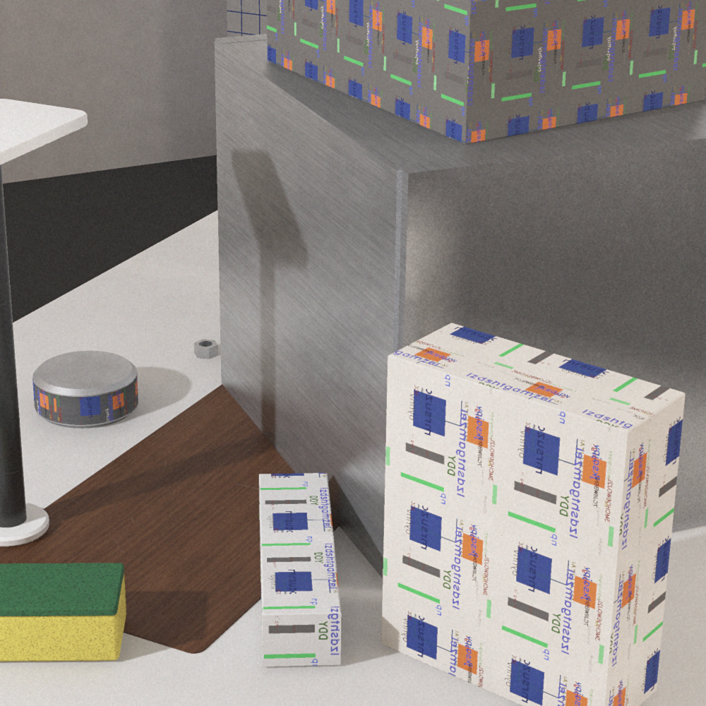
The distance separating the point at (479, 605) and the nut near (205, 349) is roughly 54 cm.
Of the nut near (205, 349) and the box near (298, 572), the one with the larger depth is the nut.
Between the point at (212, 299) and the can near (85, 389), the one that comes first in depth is the can near (85, 389).
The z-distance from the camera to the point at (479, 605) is 106 cm.
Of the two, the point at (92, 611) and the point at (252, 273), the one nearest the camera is the point at (92, 611).
